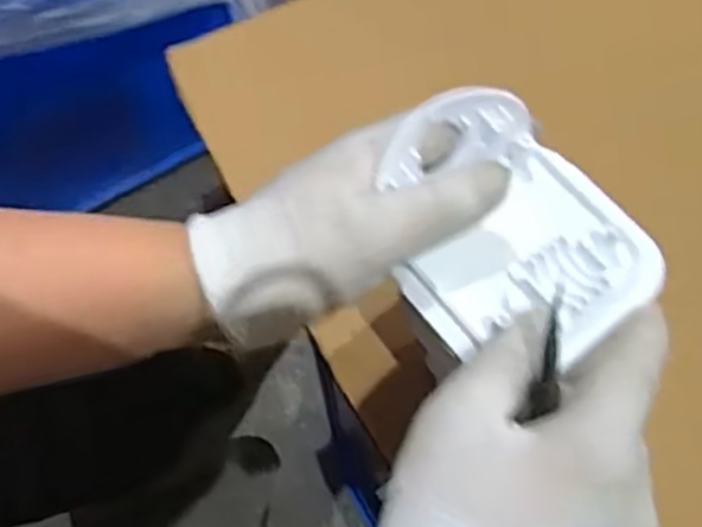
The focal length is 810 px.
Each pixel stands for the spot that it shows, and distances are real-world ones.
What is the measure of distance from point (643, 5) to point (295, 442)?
1.685 feet

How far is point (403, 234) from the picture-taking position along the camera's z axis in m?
0.284

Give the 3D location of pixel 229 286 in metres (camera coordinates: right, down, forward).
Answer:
(-0.043, 0.008, 0.290)

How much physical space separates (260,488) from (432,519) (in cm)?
57.1

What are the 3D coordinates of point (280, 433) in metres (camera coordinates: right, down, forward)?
(-0.069, 0.169, 0.797)

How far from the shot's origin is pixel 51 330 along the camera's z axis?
0.297m

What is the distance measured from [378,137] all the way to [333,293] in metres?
0.063

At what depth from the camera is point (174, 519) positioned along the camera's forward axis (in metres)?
0.761

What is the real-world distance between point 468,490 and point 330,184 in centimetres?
12.4

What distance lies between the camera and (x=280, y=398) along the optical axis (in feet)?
2.667

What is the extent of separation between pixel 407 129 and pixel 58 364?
0.158m

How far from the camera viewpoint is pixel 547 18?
0.698 meters

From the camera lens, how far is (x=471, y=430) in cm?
24.9

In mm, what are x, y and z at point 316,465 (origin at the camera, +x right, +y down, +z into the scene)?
(-34, 198, 784)

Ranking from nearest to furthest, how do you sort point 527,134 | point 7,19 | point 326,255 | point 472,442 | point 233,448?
point 472,442, point 326,255, point 527,134, point 7,19, point 233,448

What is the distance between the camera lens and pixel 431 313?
305mm

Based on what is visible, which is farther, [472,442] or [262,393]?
[262,393]

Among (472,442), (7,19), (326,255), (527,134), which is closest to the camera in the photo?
(472,442)

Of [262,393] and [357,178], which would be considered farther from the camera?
[262,393]

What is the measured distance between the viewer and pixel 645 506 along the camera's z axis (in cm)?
23.8

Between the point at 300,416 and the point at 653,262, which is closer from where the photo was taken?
the point at 653,262

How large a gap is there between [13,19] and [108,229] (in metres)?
0.388

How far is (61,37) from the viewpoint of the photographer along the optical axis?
0.664 m
